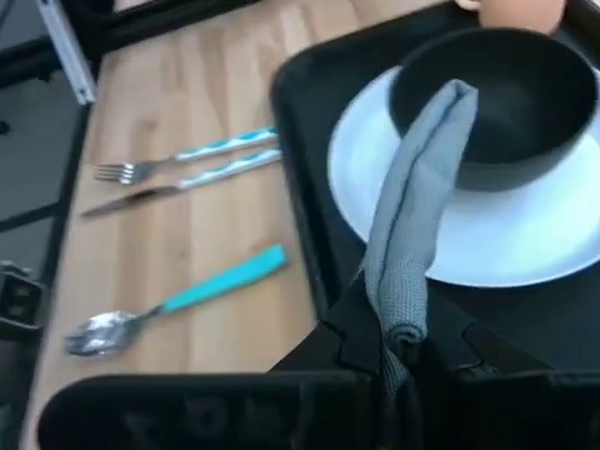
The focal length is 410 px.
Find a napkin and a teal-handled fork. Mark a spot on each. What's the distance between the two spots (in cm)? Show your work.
Napkin: at (424, 168), depth ≈ 11.0 cm
Teal-handled fork: at (106, 333), depth ≈ 33.0 cm
Gap in the image plane ≈ 24.6 cm
Depth gap = 33.0 − 11.0 = 22.0 cm
Total distance = √(gap in the image plane² + depth gap²) = √(24.6² + 22.0²) = 33.0 cm
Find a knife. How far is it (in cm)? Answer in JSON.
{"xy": [265, 156], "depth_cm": 41.7}
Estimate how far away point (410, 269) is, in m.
0.090
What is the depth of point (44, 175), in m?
1.968
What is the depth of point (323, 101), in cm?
45.0
